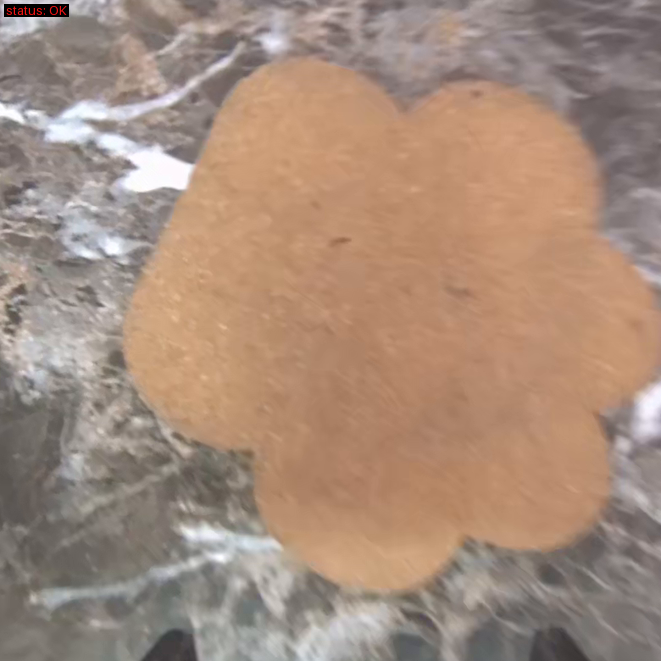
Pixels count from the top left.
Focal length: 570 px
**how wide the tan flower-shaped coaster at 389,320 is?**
11.1 cm.

